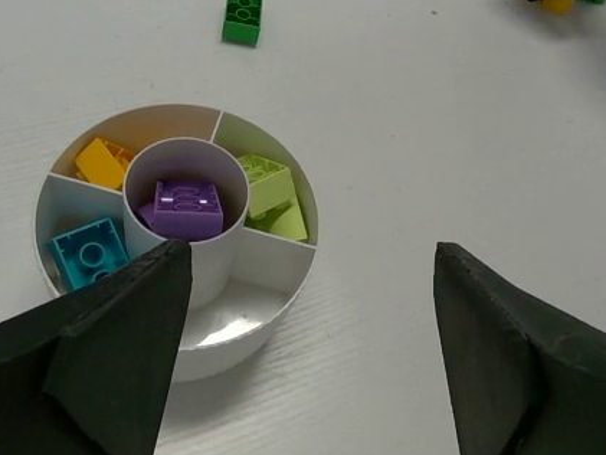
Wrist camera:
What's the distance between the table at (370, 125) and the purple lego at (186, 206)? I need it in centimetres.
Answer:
The real-world distance between the table at (370, 125) and the purple lego at (186, 206) is approximately 25.1 cm.
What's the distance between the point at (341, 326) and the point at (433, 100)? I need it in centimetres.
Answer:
The real-world distance between the point at (341, 326) and the point at (433, 100) is approximately 24.4 cm.
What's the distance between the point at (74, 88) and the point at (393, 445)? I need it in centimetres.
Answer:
The real-world distance between the point at (74, 88) and the point at (393, 445) is approximately 34.8 cm.
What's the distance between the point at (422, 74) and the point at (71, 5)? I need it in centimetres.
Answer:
The real-world distance between the point at (422, 74) and the point at (71, 5) is approximately 32.1 cm.
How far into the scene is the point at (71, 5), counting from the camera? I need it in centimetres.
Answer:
The point at (71, 5) has a depth from the camera of 47.6 cm.
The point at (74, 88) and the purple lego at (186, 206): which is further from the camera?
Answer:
Ranking the point at (74, 88) and the purple lego at (186, 206) by depth, the farther comes out as the point at (74, 88).
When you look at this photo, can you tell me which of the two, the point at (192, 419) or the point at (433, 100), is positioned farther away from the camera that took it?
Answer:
In this photo, of the point at (192, 419) and the point at (433, 100), the more distant one is the point at (433, 100).
